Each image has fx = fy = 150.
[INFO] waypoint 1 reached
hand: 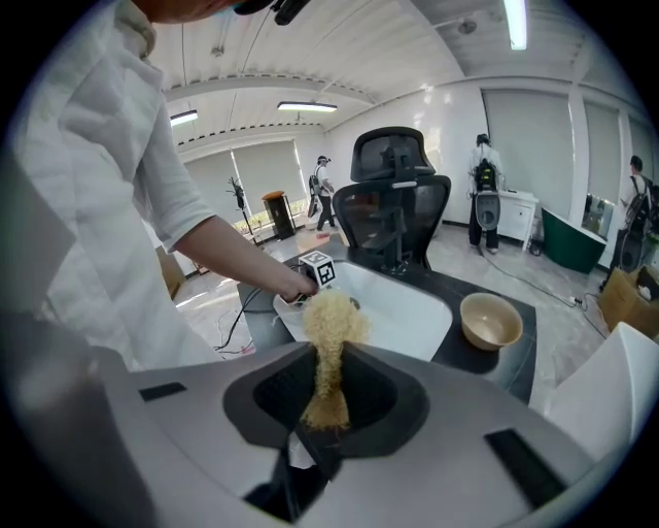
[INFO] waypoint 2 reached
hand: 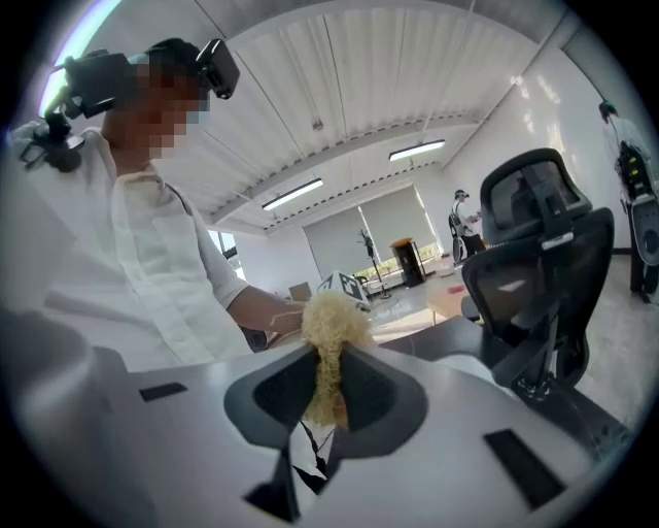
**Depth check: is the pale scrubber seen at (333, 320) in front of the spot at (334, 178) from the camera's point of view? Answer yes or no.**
Yes

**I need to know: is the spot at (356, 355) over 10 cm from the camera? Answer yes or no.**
No

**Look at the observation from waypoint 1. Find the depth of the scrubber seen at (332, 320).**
Around 10.4 cm.

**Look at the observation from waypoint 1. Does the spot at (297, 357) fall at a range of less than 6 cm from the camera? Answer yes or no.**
No

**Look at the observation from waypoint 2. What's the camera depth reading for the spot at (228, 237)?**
That's 396.2 cm.

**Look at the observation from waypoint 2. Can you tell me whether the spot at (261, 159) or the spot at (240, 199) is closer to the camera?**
The spot at (261, 159) is nearer.

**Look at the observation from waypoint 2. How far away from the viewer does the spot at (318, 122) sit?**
Looks like 151.5 cm.

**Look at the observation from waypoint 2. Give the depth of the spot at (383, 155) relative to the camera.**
Its depth is about 258.3 cm.

